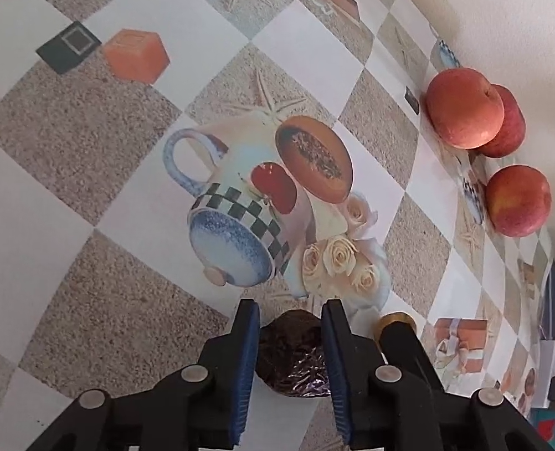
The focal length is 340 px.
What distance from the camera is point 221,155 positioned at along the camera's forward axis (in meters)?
0.145

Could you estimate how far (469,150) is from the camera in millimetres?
308

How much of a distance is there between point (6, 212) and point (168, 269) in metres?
0.068

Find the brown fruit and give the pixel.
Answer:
(394, 318)

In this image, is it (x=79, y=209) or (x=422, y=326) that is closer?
(x=79, y=209)

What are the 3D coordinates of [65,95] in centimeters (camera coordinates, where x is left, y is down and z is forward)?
(8.5, -5.1, 10.9)

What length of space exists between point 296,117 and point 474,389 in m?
0.280

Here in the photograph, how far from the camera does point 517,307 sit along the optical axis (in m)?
0.316

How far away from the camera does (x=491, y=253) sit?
290 mm

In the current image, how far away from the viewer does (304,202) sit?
6.59 inches

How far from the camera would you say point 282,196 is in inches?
6.33

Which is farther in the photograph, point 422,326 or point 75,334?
point 422,326

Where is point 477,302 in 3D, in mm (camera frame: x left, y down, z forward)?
(-173, 68, 254)

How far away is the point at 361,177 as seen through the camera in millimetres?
191

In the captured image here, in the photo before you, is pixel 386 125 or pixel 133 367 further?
pixel 386 125

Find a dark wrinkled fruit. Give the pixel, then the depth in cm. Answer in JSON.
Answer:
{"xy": [292, 356], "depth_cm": 12.4}

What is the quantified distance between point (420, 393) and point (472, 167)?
305 mm

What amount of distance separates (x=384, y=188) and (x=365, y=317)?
7.8cm

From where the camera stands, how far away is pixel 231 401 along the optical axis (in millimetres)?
72
